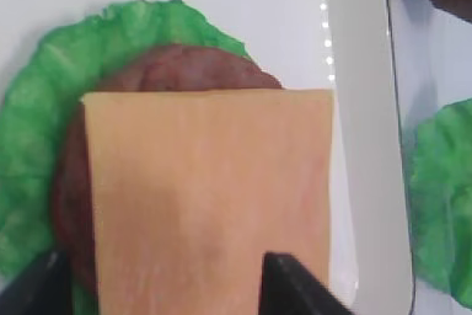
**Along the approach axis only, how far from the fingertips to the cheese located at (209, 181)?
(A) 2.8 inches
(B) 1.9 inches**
(B) 1.9 inches

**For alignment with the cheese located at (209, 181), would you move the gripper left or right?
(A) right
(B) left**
(A) right

